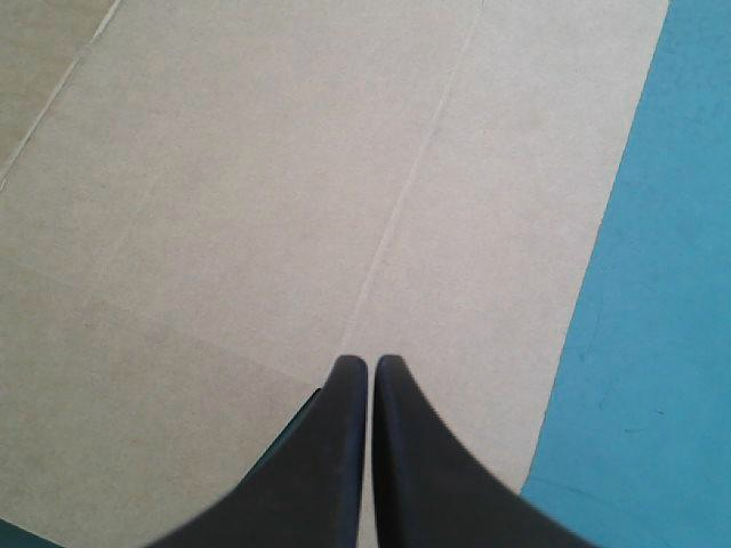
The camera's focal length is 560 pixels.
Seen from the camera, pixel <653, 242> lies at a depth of 29.2 centimeters.
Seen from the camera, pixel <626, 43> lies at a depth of 32.2 centimeters.
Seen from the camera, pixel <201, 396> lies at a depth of 26.0 centimeters.
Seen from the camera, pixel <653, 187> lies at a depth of 30.0 centimeters.
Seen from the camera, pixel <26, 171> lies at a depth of 28.4 centimeters.
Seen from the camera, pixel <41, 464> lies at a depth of 24.9 centimeters.
